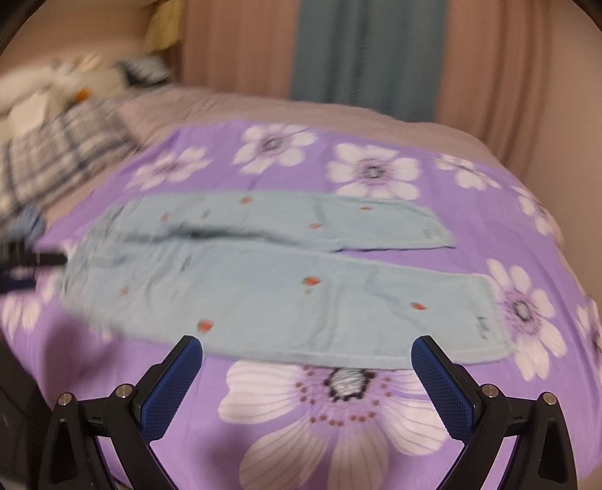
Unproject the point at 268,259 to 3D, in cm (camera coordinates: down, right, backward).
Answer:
(2.0, -4.5, -34.8)

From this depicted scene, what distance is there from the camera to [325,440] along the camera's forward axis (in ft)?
0.550

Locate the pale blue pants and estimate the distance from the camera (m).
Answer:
(277,280), 0.318 m

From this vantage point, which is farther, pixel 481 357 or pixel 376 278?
pixel 376 278

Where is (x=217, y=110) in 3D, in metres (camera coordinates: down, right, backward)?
(-0.644, -0.393, -1.018)

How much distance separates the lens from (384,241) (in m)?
0.403

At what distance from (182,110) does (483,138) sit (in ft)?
5.152

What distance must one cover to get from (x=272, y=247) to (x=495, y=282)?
0.387 meters

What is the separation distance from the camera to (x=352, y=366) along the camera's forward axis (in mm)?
227

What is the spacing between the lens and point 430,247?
396 mm

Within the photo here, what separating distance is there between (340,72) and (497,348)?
4.517 ft

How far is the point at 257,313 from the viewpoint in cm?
27.5

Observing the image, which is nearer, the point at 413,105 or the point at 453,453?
the point at 453,453

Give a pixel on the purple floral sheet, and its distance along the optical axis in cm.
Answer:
(350, 433), 17.2 cm

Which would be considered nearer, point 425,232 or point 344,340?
point 344,340

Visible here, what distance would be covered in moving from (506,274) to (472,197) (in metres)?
0.242

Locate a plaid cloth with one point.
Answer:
(59, 158)

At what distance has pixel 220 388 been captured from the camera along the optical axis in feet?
0.660

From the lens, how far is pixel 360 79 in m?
1.101

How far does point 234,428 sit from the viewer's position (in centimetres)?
17.1
